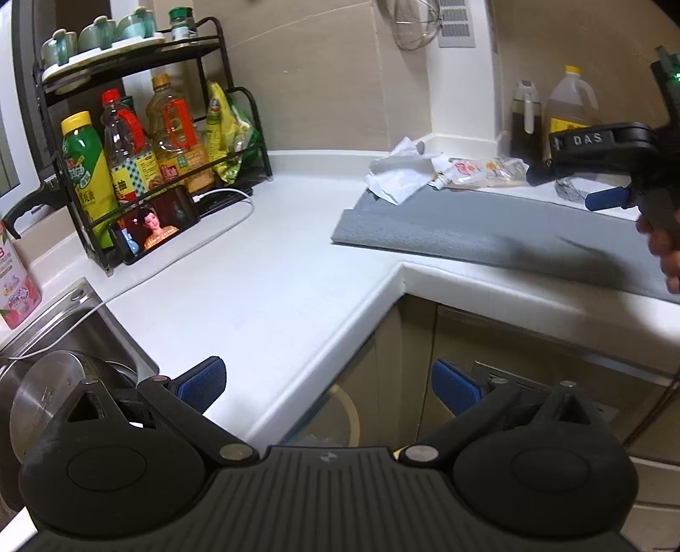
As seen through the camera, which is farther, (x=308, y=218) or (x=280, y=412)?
(x=308, y=218)

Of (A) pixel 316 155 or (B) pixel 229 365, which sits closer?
(B) pixel 229 365

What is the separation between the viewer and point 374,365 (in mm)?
351

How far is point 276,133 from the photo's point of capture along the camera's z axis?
62.6 centimetres

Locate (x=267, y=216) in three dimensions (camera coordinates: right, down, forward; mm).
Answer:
(-100, -102, 490)

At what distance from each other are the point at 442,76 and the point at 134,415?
74.1 cm

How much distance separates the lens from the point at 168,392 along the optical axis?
0.267 feet

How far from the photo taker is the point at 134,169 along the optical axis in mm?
432

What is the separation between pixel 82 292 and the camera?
41.4cm

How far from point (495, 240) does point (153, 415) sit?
13.14 inches

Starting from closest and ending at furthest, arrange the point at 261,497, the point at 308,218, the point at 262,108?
the point at 261,497 → the point at 308,218 → the point at 262,108

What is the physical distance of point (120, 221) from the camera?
0.427 meters

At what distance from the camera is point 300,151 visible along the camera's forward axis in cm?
61.2

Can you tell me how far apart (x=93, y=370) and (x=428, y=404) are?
1.540ft

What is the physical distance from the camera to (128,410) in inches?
3.06

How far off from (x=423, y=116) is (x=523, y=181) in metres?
0.255

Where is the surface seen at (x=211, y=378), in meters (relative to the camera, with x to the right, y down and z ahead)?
(-0.048, 0.039, 0.118)

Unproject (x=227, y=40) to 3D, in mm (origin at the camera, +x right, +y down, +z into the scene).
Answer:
(-232, -536, 532)

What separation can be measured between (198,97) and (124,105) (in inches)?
10.91

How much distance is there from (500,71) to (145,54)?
735mm

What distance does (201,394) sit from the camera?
10.9cm

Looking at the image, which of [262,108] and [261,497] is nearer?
[261,497]

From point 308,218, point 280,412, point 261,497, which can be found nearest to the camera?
point 261,497
